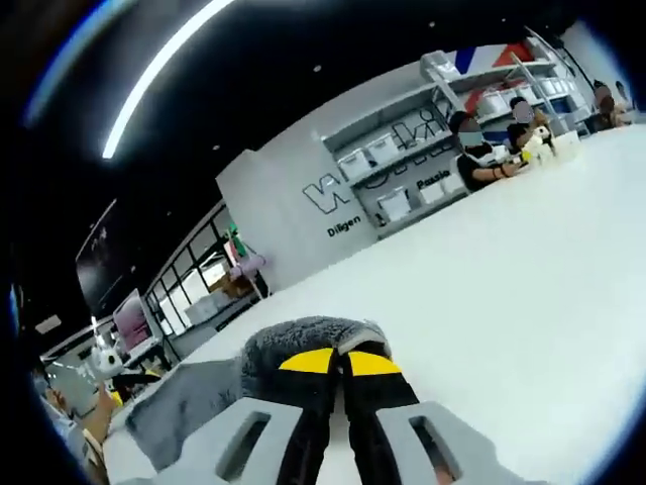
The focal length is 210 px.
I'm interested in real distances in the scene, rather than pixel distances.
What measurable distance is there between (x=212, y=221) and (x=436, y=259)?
14.366 feet

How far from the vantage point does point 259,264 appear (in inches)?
100.56

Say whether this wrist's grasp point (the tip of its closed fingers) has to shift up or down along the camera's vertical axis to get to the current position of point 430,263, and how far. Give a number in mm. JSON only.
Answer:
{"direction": "up", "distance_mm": 34}

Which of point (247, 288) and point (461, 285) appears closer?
point (461, 285)

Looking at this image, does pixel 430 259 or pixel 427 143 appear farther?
pixel 427 143

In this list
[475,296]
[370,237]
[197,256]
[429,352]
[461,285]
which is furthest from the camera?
[197,256]

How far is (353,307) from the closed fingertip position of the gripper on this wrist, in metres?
0.261

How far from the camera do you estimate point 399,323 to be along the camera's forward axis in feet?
0.802

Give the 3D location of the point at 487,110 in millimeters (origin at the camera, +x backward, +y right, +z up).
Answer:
(-1622, 1791, 1674)

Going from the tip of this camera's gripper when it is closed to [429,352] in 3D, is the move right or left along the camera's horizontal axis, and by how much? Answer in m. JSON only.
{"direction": "right", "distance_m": 0.074}

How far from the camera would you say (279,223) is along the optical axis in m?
2.860

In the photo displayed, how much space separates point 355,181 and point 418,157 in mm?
1050

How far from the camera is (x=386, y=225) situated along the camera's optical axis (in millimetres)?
2086

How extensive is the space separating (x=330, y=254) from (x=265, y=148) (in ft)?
5.949

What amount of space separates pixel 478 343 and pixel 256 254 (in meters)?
2.830

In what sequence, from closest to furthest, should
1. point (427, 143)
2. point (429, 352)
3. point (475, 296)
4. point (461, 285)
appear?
point (429, 352), point (475, 296), point (461, 285), point (427, 143)

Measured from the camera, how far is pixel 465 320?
17.3 centimetres

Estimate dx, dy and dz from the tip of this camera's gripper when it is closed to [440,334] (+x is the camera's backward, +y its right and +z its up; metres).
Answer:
(-0.052, 0.091, -0.025)

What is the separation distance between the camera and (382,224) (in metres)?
2.233

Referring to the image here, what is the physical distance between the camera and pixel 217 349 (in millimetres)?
588

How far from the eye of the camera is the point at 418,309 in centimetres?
25.0

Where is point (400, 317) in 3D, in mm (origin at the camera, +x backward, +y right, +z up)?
(-259, 84, -85)

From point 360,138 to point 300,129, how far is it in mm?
878

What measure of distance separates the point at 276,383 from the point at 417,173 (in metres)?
2.766

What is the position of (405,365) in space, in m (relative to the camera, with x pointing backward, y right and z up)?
(-0.169, 0.064, -0.103)

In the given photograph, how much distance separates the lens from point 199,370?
40.8 centimetres

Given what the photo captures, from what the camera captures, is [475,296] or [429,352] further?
[475,296]
